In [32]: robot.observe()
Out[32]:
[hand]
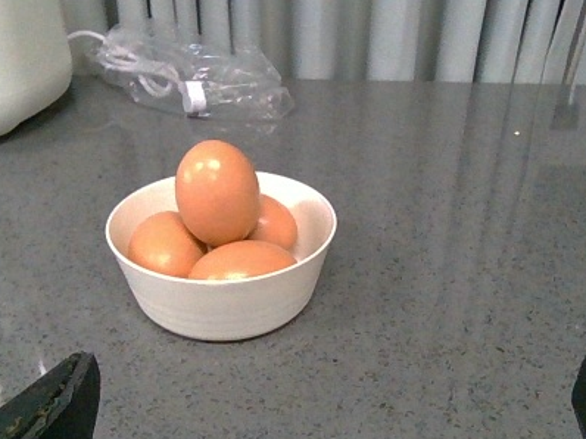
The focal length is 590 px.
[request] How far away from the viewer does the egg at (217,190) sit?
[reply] 0.281 m
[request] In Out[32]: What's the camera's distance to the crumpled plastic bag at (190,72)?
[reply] 0.599 m
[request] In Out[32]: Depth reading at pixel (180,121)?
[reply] 0.573 m
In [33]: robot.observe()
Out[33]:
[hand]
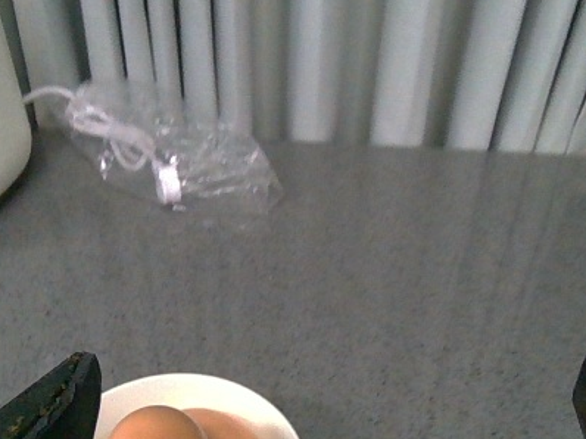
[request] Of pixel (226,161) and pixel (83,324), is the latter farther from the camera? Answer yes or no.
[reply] no
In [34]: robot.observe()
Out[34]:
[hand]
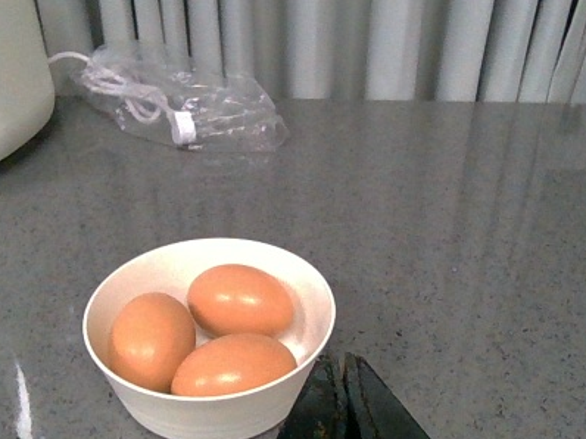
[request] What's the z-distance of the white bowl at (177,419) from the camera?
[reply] 0.239 m
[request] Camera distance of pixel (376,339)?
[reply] 0.329 m
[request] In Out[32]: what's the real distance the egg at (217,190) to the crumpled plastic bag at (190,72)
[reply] 0.352 m
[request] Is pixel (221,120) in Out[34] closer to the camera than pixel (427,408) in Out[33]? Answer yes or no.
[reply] no
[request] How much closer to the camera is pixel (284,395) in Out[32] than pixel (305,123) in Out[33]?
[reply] 0.376 m
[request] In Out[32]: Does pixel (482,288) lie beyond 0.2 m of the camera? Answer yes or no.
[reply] yes
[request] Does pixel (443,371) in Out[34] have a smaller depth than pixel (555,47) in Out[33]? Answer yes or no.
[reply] yes
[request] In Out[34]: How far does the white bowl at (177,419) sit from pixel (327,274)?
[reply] 0.166 m
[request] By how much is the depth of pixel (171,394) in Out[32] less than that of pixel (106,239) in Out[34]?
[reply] 0.157 m
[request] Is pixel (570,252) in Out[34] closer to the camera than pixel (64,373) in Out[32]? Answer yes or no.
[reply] no
